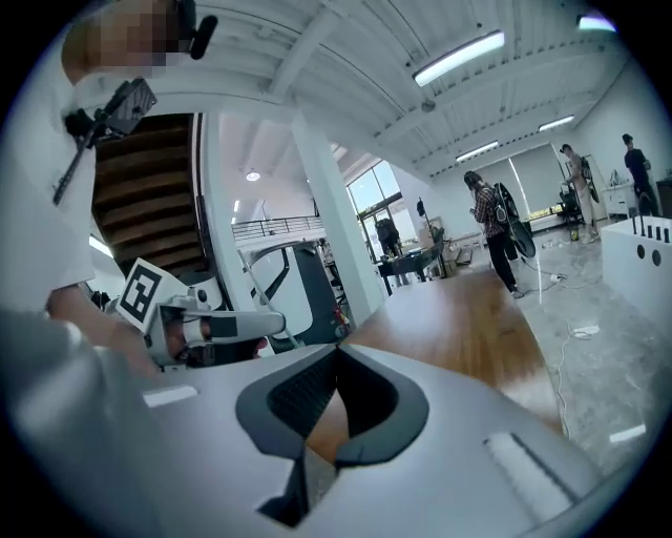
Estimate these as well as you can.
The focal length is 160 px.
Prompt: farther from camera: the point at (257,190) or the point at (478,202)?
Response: The point at (257,190).

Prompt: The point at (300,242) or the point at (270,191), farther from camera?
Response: The point at (270,191).

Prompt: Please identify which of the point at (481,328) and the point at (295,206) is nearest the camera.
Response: The point at (481,328).

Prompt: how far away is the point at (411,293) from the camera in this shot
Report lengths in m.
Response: 0.84 metres.

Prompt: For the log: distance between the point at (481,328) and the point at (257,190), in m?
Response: 7.98 metres.

